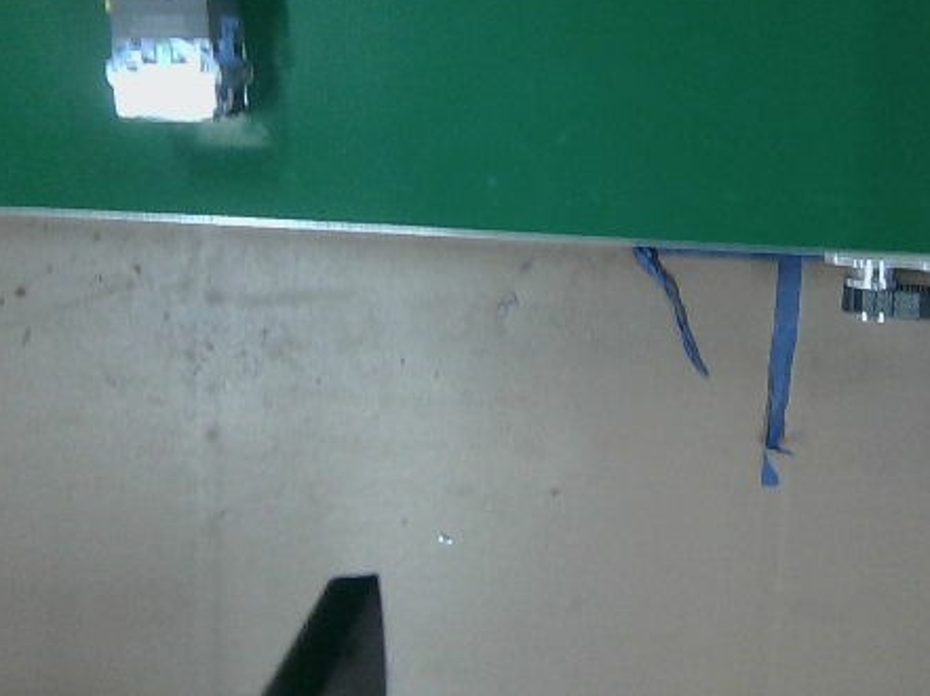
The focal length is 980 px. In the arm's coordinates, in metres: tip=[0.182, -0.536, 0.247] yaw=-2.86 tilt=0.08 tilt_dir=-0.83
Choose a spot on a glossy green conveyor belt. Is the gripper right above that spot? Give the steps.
Glossy green conveyor belt: pixel (690, 17)
Going straight down, the gripper lands at: (655, 351)
Offset right in the image ≈ 0.013 m
Offset up in the image ≈ 0.125 m
Image right, in the arm's axes = (cos(yaw), sin(yaw)) = (cos(-2.86), sin(-2.86)) = (-0.961, -0.278)
Image up, in the arm's axes = (-sin(yaw), cos(yaw)) = (0.278, -0.961)
Move = offset right × image right + offset up × image up = 0.013 × (-0.961, -0.278) + 0.125 × (0.278, -0.961) = (0.022, -0.124) m
Goal = tip + move = (0.182, -0.536) + (0.022, -0.124) = (0.204, -0.660) m
Length of the move = √(0.022² + (-0.124)²) = 0.126 m
Lined up (within 0.02 m)? 0.126 ≥ 0.02, so no
